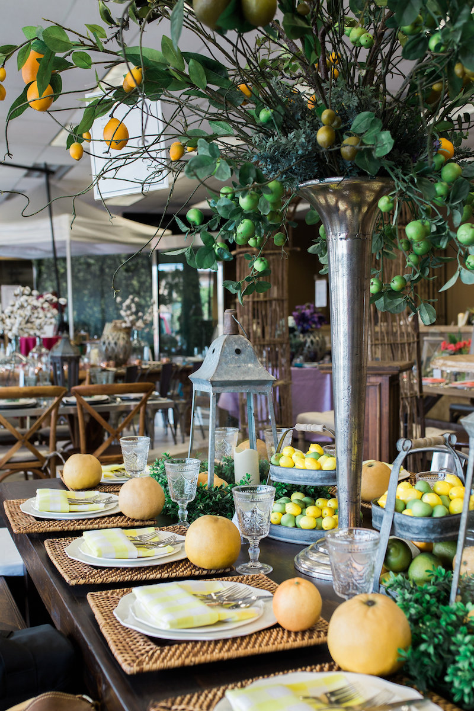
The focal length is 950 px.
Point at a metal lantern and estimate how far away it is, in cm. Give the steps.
Location: (231, 377)
Endpoints: (211, 486), (235, 311)
Span in pixels = √((235 - 211)² + (486 - 311)²) = 177 px
Real span ≈ 44.6 cm
Depth = focal length × real span / span in pixels = 950 × 44.6 / 177 = 239.4 cm
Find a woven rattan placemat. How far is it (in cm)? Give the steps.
Location: (192, 652)
Endpoints: (102, 633), (324, 637)
Span in pixels = √((324 - 102)² + (637 - 633)²) = 222 px
Real span ≈ 37.2 cm
Depth = focal length × real span / span in pixels = 950 × 37.2 / 222 = 159.2 cm
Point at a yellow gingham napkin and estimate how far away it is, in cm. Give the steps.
Location: (186, 605)
Endpoints: (136, 598), (256, 615)
Span in pixels = √((256 - 136)² + (615 - 598)²) = 121 px
Real span ≈ 21.2 cm
Depth = focal length × real span / span in pixels = 950 × 21.2 / 121 = 166.4 cm
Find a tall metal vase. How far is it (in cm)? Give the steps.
Location: (348, 317)
Endpoints: (348, 178), (350, 525)
Span in pixels = √((350 - 348)² + (525 - 178)²) = 347 px
Real span ≈ 69.8 cm
Depth = focal length × real span / span in pixels = 950 × 69.8 / 347 = 191.1 cm
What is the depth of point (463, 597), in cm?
158.2
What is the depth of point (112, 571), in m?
1.93
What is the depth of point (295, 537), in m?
2.13
